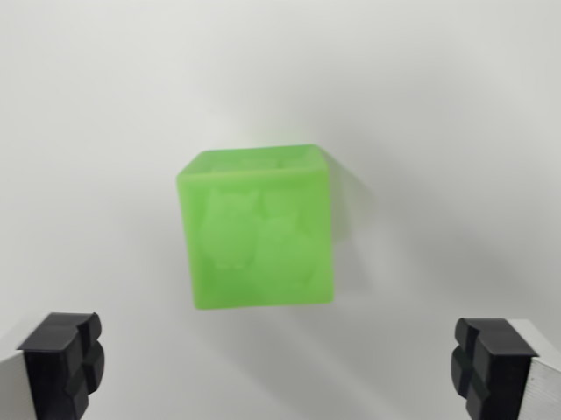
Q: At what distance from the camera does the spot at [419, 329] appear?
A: 0.233 m
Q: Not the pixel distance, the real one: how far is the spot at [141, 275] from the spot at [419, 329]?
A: 0.146 m
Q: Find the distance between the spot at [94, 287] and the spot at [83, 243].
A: 0.024 m
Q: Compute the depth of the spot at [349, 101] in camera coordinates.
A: 0.200 m
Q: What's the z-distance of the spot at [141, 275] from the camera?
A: 0.223 m
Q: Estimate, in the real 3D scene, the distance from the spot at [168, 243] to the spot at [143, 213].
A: 0.019 m
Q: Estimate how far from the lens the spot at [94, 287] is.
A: 0.225 m
